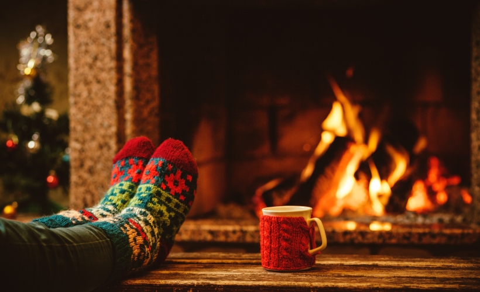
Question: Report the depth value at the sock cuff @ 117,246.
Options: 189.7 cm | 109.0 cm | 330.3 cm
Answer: 109.0 cm

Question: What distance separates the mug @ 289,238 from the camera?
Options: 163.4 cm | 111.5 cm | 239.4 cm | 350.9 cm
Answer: 111.5 cm

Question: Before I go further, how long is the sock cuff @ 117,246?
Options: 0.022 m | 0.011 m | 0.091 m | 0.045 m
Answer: 0.091 m

